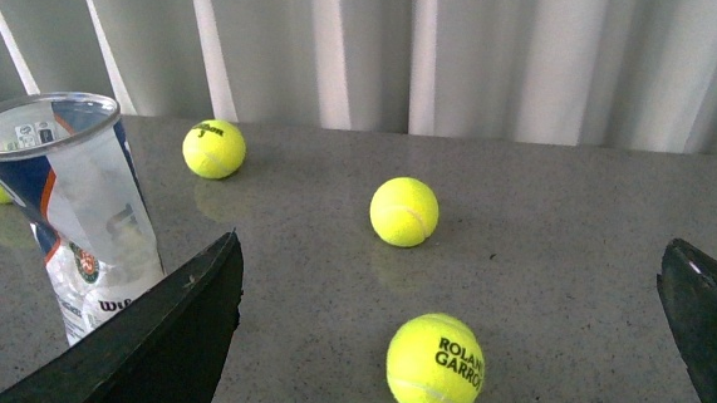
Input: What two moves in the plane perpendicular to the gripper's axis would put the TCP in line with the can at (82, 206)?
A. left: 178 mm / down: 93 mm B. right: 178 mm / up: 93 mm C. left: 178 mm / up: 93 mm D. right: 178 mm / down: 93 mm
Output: A.
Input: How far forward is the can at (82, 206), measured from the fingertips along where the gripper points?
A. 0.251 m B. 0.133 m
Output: B.
